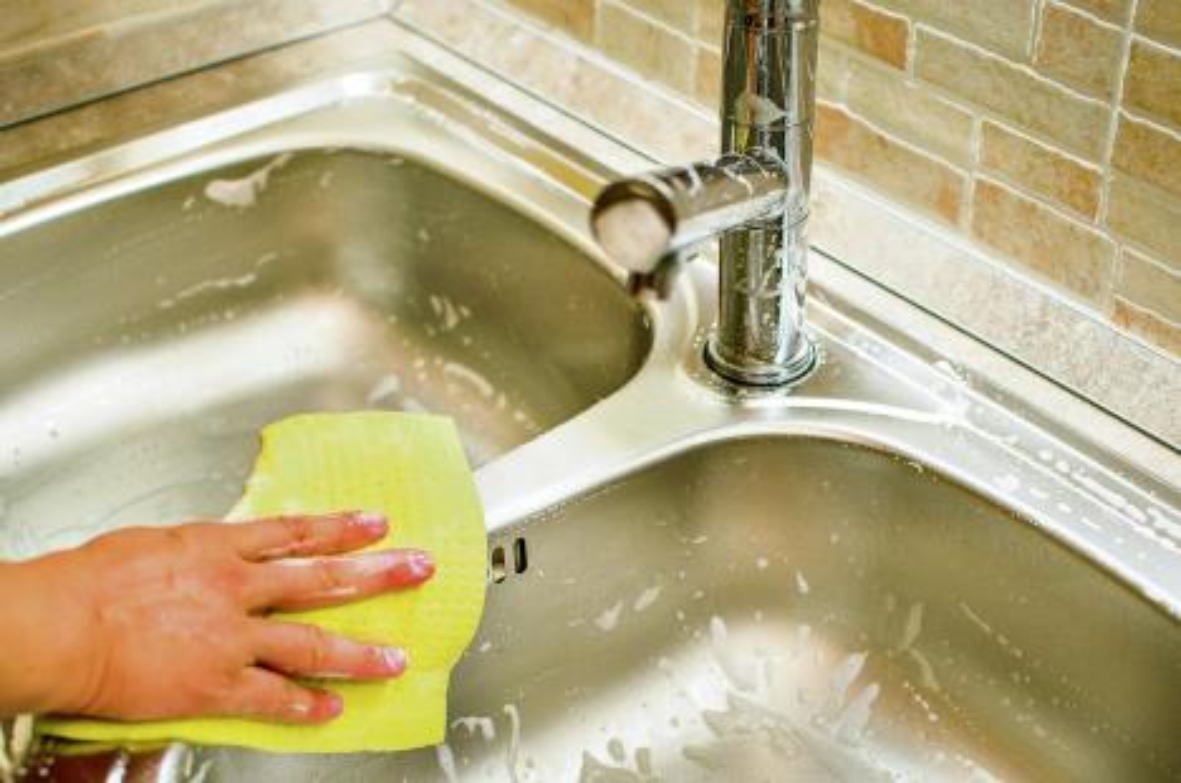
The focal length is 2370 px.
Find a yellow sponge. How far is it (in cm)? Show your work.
Location: (405, 620)
Edges: (283, 751), (440, 418)
Apparent size = √((440 − 283)² + (751 − 418)²) = 368 px
Real size ≈ 15.8 cm
Depth = focal length × real size ÷ apparent size = 2370 × 15.8 ÷ 368 = 101.8 cm
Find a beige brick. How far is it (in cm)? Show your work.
Location: (1015, 94)
Edges: (917, 46), (1106, 137)
Apparent size = √((1106 − 917)² + (137 − 46)²) = 210 px
Real size ≈ 9.5 cm
Depth = focal length × real size ÷ apparent size = 2370 × 9.5 ÷ 210 = 107.2 cm
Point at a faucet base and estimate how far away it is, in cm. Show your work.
Location: (765, 370)
Edges: (710, 367), (816, 367)
Apparent size = 816 − 710 = 106 px
Real size ≈ 4.9 cm
Depth = focal length × real size ÷ apparent size = 2370 × 4.9 ÷ 106 = 109.6 cm
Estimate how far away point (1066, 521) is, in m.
1.014
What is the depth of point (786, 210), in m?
1.048
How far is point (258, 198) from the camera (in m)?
1.296
